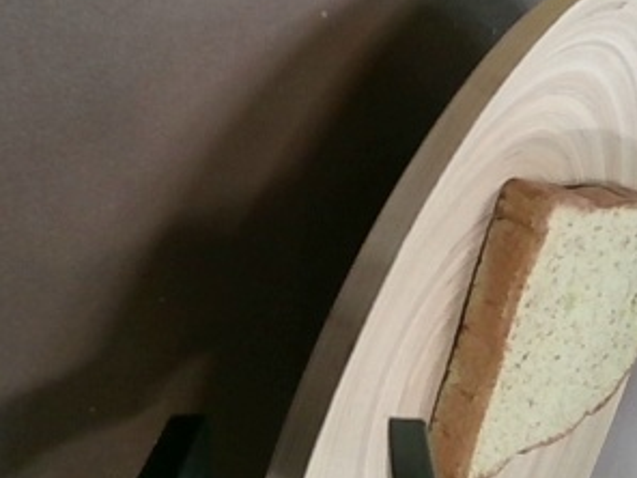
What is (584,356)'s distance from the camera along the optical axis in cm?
33.8

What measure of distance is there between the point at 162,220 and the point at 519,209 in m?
0.134

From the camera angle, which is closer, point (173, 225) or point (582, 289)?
point (173, 225)

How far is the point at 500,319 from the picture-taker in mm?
278

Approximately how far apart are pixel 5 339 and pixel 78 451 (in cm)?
3.7

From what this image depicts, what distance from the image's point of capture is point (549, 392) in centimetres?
32.6

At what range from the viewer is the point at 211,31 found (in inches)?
6.77

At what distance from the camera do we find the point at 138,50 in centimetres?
15.8

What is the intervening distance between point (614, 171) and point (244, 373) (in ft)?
0.608

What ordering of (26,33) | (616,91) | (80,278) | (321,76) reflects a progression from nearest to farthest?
(26,33), (80,278), (321,76), (616,91)

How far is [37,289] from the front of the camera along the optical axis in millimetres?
159

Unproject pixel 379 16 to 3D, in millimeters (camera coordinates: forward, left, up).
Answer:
(218, -16, 59)

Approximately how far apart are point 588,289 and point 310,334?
0.416ft

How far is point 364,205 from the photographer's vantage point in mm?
243

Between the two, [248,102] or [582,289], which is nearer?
[248,102]

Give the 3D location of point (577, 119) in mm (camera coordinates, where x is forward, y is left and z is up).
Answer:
(284, -90, 41)

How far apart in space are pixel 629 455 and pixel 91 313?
0.718m

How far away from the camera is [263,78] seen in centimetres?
18.9

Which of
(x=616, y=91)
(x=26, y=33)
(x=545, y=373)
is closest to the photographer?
(x=26, y=33)

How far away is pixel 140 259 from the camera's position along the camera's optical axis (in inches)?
6.99

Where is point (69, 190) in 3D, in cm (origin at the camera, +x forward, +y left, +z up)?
(15.7, 4.6, 0.9)

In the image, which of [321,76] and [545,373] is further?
[545,373]
